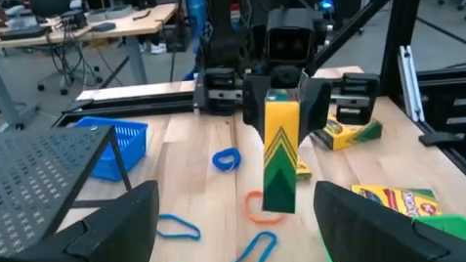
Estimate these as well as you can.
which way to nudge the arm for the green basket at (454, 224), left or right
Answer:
Going by the photo, right.
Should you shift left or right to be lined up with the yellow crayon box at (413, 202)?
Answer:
It's right for the yellow crayon box at (413, 202).
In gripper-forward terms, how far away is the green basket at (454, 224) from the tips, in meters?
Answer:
Around 0.183 m to go.
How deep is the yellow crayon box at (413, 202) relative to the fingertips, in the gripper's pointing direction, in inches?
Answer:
Approximately 9.6 in.
